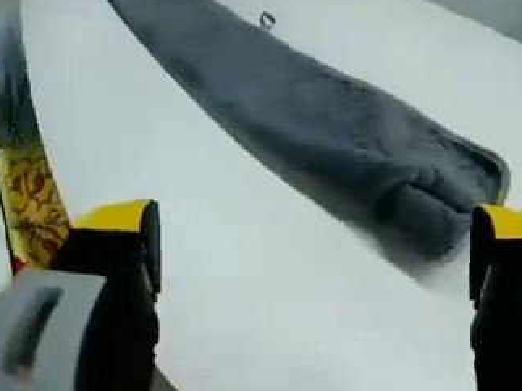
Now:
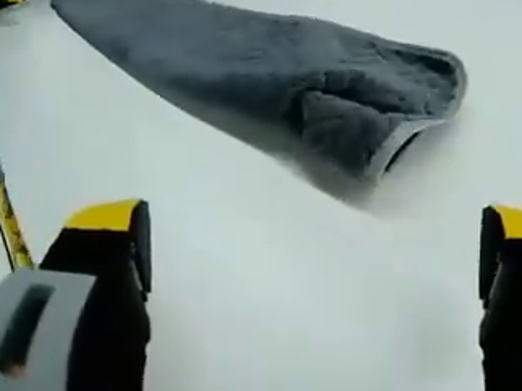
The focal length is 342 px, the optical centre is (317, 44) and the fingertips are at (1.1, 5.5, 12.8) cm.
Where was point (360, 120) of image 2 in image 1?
[444, 219]
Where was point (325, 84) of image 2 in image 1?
[415, 180]
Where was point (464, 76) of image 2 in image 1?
[507, 182]
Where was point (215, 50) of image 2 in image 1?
[290, 103]
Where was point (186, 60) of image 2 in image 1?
[262, 108]
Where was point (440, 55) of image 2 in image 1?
[491, 156]
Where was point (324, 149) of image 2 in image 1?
[408, 237]
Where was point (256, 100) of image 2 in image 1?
[348, 179]
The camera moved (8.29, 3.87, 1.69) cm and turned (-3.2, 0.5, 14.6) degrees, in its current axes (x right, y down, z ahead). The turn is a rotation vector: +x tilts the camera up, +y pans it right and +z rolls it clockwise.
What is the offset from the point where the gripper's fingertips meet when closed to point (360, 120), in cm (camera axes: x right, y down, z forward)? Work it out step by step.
In image 1: (444, 219)
Lens distortion: too large to triangulate
Depth by eye ≈ 18.0 cm
Right of the camera = (x - centre x) * depth / focal length = (360 - 317) * 18.0 / 342 = 2.3 cm
Down from the camera = (y - centre y) * depth / focal length = (120 - 44) * 18.0 / 342 = 4.0 cm
From the fingertips = (right, down, depth) - fingertips = (2.3, 4.0, 18.0) - (1.1, 5.5, 12.8) = (1.2, -1.5, 5.2) cm
Would the fingertips close on that exact spot? no
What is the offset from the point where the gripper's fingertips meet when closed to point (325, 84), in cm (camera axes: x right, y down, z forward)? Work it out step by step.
In image 1: (415, 180)
Lens distortion: too large to triangulate
Depth by eye ≈ 20.6 cm
Right of the camera = (x - centre x) * depth / focal length = (325 - 317) * 20.6 / 342 = 0.5 cm
Down from the camera = (y - centre y) * depth / focal length = (84 - 44) * 20.6 / 342 = 2.4 cm
From the fingertips = (right, down, depth) - fingertips = (0.5, 2.4, 20.6) - (1.1, 5.5, 12.8) = (-0.6, -3.1, 7.8) cm
Would the fingertips close on that exact spot? no
